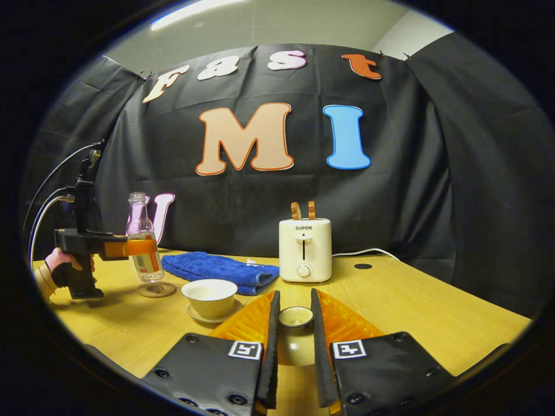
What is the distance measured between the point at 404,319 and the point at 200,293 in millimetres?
319

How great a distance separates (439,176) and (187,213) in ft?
3.37

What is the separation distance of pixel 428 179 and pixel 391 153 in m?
0.18

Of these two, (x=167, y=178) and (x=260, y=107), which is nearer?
(x=260, y=107)

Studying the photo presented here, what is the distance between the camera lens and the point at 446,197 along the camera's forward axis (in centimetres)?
46.5

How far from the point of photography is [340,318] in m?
0.09

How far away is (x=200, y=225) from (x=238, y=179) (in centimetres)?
27.0

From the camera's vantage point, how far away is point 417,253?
540 millimetres

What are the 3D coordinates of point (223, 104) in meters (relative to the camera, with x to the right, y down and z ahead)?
(-0.259, -0.533, 0.699)

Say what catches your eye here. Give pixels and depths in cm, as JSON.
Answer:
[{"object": "cream toaster", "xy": [304, 249], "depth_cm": 40.3}, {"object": "white teacup lid", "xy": [295, 317], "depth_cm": 10.6}, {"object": "yellow wooden table", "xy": [418, 306], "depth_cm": 19.9}]

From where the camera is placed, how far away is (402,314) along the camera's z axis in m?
0.19

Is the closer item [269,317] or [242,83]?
[269,317]

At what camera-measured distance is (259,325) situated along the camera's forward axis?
8.2 cm

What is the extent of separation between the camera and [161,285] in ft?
1.11

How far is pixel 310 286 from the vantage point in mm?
392

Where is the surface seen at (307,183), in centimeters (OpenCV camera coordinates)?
(10.9, -10.2, 65.9)

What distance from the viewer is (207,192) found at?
0.71 meters

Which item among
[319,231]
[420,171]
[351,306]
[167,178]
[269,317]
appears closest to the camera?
[269,317]
